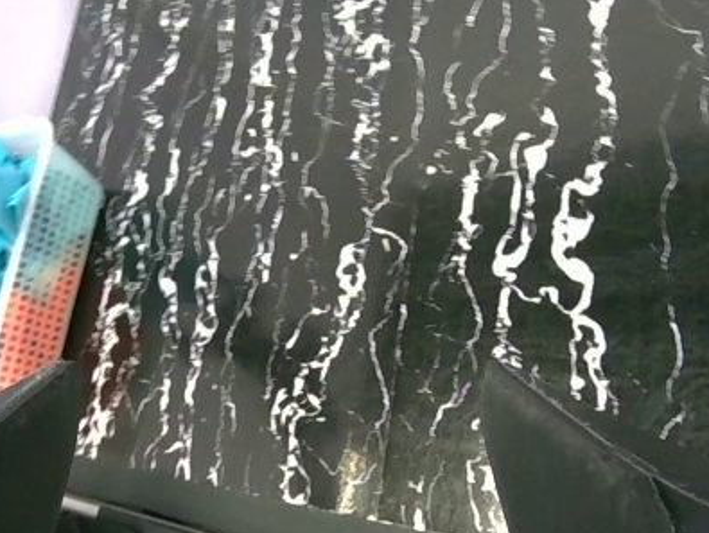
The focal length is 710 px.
est. distance pixel 83,318 to pixel 623,458 (centimetres) = 73
pixel 399,332 camera depth (centimetres) = 51
farther from lens, pixel 38,191 or pixel 514,239 = pixel 38,191
pixel 119,270 distance from lens (centimetres) = 73
